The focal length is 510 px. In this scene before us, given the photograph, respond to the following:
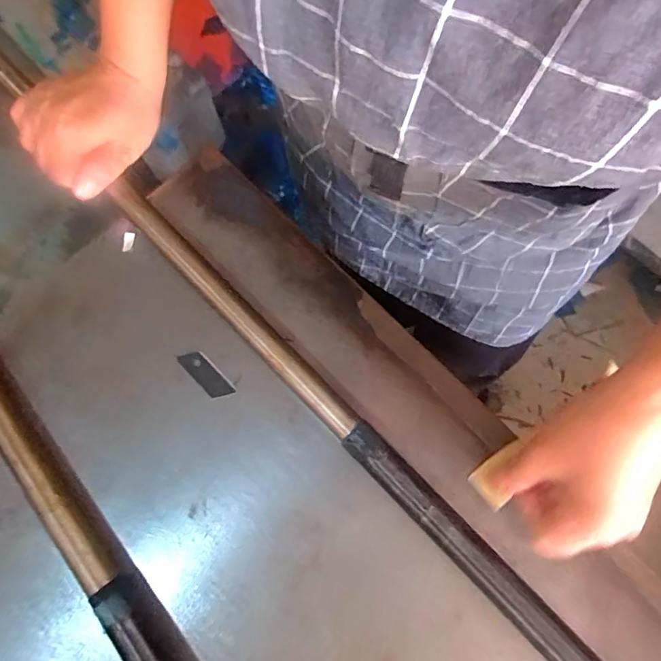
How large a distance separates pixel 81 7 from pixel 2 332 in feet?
2.82

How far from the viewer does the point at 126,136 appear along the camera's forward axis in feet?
1.29

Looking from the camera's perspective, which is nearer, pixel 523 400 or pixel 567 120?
pixel 567 120

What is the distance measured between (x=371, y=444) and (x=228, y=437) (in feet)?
0.34

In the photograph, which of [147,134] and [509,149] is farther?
[147,134]

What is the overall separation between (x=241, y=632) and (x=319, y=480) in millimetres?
107

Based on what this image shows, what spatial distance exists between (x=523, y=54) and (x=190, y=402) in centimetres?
29.3

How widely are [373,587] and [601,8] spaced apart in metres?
0.33

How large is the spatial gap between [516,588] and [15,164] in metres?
1.53

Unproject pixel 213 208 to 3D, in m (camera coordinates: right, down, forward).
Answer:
(-0.095, -0.099, 0.413)

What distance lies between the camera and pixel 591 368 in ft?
3.60

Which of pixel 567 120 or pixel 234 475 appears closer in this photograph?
pixel 567 120

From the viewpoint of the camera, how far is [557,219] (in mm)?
371

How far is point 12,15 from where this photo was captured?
0.86 metres

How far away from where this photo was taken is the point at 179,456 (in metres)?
0.35

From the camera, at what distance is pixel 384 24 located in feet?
0.62

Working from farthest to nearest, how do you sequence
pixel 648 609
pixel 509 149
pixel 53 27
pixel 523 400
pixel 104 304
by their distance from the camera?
pixel 523 400
pixel 53 27
pixel 104 304
pixel 648 609
pixel 509 149

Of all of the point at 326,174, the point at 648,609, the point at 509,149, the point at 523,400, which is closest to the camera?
the point at 509,149

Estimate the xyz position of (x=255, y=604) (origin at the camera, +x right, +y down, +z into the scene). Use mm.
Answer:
(-49, 180, 333)

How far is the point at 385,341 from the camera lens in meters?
0.38

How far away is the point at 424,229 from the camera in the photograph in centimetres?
43.5

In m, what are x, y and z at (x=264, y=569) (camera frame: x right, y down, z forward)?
(-0.044, 0.160, 0.340)

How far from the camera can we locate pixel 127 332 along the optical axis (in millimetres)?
381
